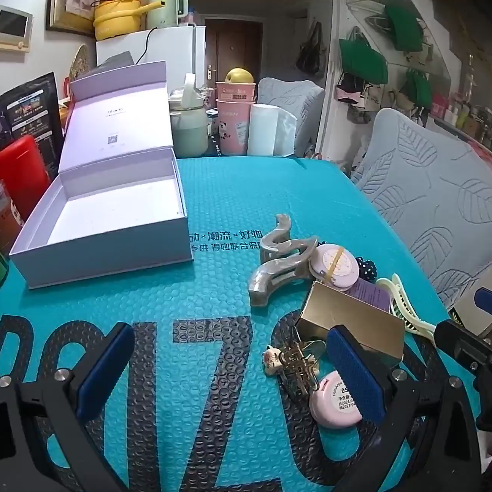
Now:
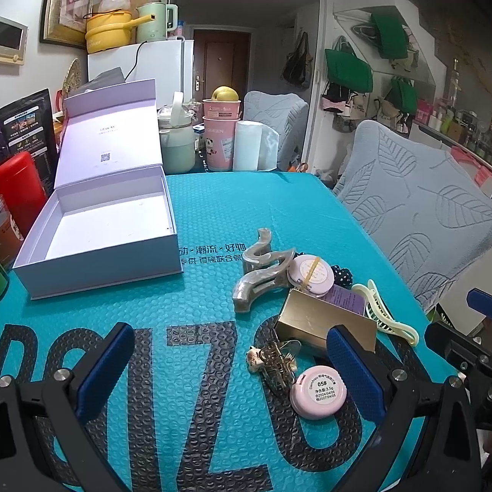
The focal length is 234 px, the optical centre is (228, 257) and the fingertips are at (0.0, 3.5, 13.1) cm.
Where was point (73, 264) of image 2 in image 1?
[75, 249]
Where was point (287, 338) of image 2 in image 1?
[309, 338]
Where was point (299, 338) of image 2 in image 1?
[322, 338]
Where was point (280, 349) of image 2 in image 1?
[302, 350]
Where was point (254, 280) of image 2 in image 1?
[273, 270]
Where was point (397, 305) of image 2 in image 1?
[421, 302]
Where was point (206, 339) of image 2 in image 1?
[218, 336]
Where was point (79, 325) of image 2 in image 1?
[78, 317]
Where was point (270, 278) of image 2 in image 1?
[290, 269]
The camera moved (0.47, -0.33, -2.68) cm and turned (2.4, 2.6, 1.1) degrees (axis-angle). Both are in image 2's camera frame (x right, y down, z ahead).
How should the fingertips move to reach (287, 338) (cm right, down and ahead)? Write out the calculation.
Match in image 1: (309, 338)
Lens distortion: too large to triangulate
Depth by eye ≈ 20.2 cm
Right of the camera ≈ 5.5 cm
Down from the camera ≈ 7.5 cm
From the fingertips = (right, down, depth) − fingertips = (5.5, 7.5, 20.2) − (0.0, 3.5, 13.1) = (5.5, 4.0, 7.1) cm
Between the fingers? no
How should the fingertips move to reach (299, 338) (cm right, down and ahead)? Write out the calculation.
Match in image 1: (322, 338)
Lens distortion: too large to triangulate
Depth by eye ≈ 19.5 cm
Right of the camera ≈ 6.4 cm
Down from the camera ≈ 7.3 cm
From the fingertips = (right, down, depth) − fingertips = (6.4, 7.3, 19.5) − (0.0, 3.5, 13.1) = (6.4, 3.8, 6.4) cm
Between the fingers? no
